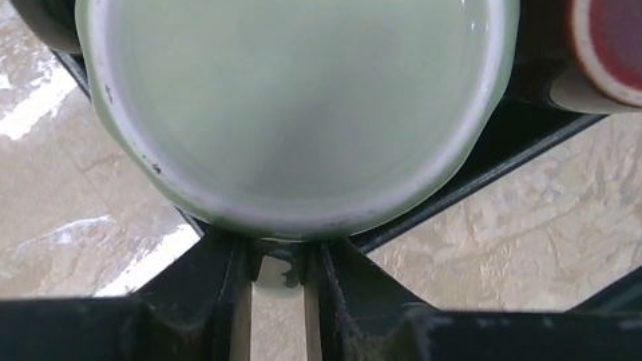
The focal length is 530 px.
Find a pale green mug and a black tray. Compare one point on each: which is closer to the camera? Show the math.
Pale green mug: pixel (296, 22), depth ~ 9.2 cm
Black tray: pixel (506, 138), depth ~ 18.1 cm
Depths: 9.2 < 18.1
Answer: pale green mug
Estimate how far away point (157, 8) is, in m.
0.091
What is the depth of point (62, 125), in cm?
20.2
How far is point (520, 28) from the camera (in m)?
0.119
